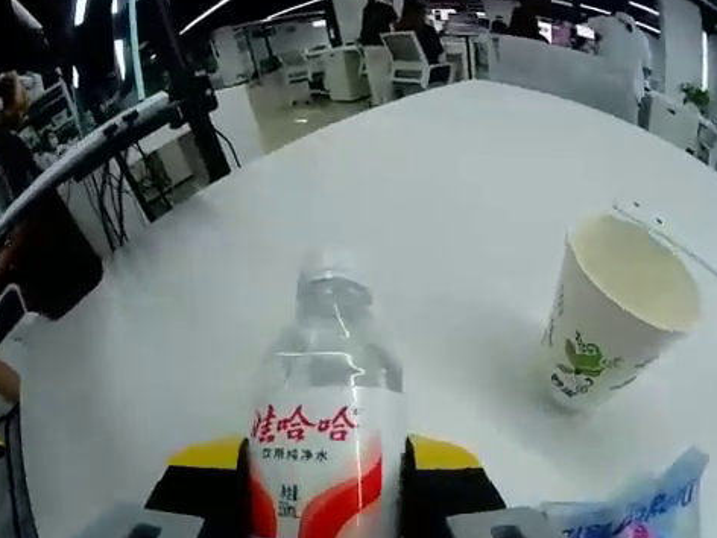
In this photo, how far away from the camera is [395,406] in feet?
0.307

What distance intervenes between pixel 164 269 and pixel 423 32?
2.930 meters

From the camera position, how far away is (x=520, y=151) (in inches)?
14.54

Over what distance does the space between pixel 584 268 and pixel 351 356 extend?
9.2cm

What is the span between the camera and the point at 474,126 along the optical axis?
449mm

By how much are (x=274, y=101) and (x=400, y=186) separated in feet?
15.107

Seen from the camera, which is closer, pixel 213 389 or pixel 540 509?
pixel 540 509

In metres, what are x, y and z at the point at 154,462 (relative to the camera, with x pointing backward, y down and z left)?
(-0.132, 0.111, 0.117)

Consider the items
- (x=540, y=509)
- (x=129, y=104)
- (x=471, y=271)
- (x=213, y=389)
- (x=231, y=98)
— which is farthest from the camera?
(x=231, y=98)

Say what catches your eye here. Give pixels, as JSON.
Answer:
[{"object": "paper cup", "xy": [612, 309]}, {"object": "clear water bottle", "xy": [324, 462]}]

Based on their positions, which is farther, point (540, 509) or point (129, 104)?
point (129, 104)

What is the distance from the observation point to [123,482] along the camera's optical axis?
119 millimetres

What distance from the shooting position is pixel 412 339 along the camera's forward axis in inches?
7.16

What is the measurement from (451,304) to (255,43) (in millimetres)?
5236

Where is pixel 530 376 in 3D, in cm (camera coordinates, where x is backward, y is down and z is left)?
(-15.2, 5.6, -9.7)

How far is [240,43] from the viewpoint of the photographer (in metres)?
3.763

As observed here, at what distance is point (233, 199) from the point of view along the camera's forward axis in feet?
1.169

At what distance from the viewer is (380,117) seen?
0.522m
